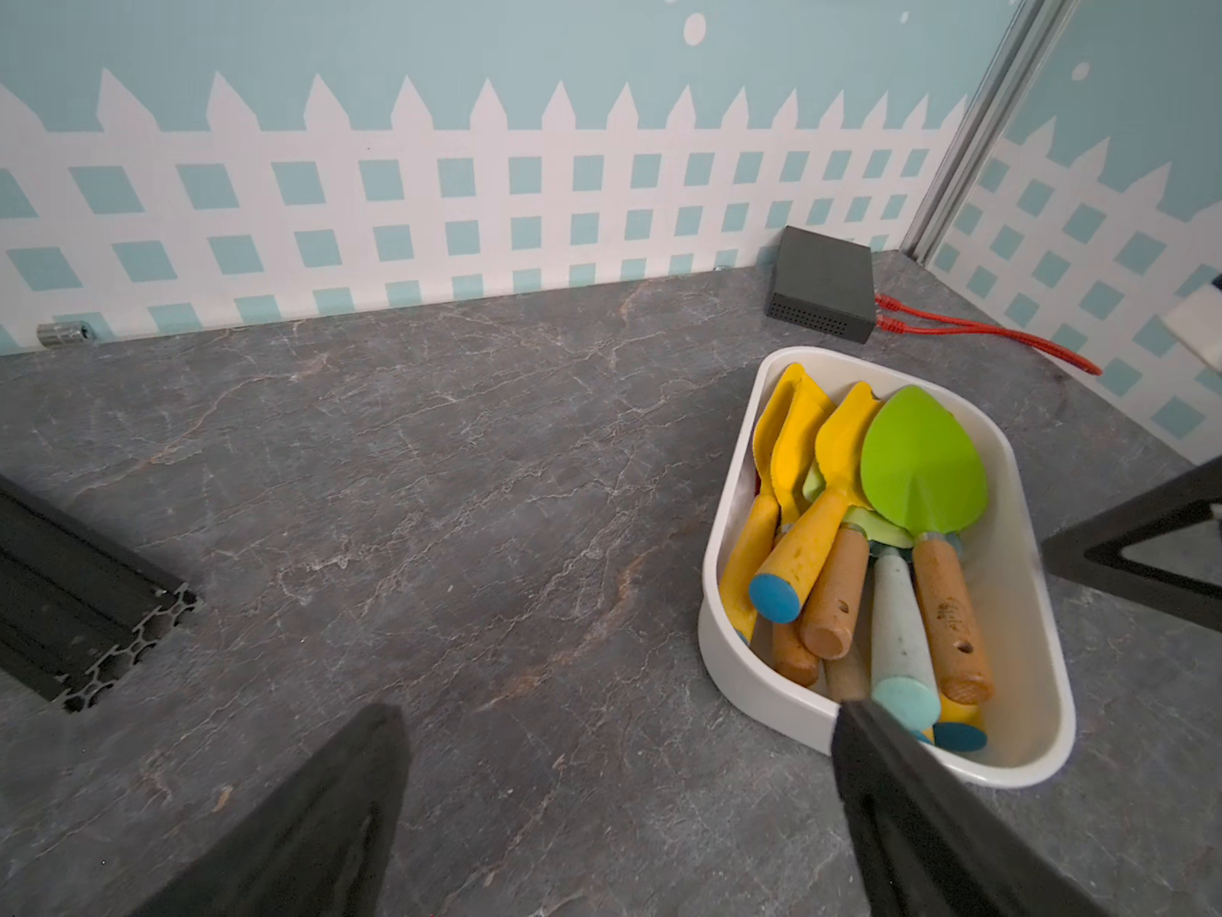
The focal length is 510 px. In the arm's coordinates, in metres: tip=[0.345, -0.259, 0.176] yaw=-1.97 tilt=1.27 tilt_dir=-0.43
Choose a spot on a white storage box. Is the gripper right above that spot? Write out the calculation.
White storage box: pixel (1029, 711)
Where the gripper would land: (570, 884)
Offset right in the image ≈ 0.199 m
Offset up in the image ≈ 0.053 m
Image right, in the arm's axes = (cos(yaw), sin(yaw)) = (cos(-1.97), sin(-1.97)) = (-0.389, -0.921)
Image up, in the arm's axes = (-sin(yaw), cos(yaw)) = (0.921, -0.389)
Move = offset right × image right + offset up × image up = 0.199 × (-0.389, -0.921) + 0.053 × (0.921, -0.389) = (-0.029, -0.204) m
Target = tip + move = (0.345, -0.259) + (-0.029, -0.204) = (0.316, -0.463) m
Length of the move = √((-0.029)² + (-0.204)²) = 0.206 m
Lined up (within 0.02 m)? 0.206 ≥ 0.02, so no
